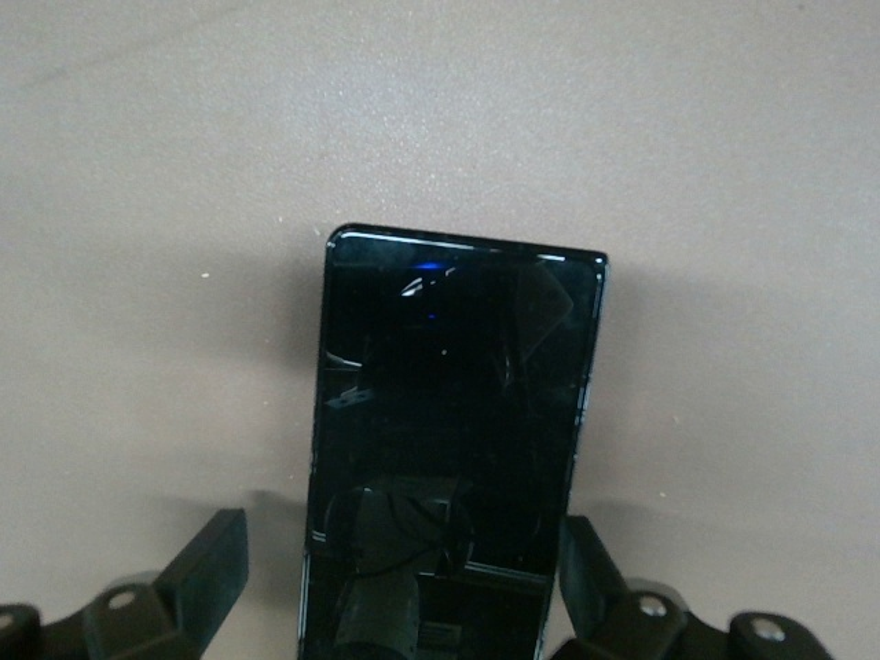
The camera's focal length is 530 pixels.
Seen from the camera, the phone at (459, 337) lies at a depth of fourteen centimetres.
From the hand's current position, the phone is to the right.
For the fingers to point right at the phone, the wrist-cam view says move up.
